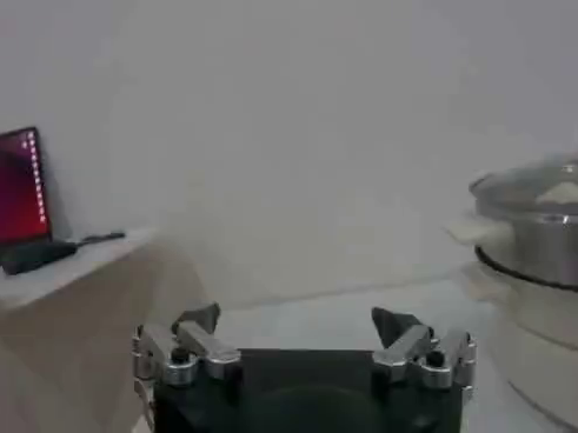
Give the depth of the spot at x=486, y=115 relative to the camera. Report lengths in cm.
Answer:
68.4 centimeters, roughly.
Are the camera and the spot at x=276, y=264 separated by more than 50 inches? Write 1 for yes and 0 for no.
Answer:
0
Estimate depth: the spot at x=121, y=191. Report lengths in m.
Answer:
It's 0.800 meters away.
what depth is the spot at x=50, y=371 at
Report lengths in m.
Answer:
0.907 meters.
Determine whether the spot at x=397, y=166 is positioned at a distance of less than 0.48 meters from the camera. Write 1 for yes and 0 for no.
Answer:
0
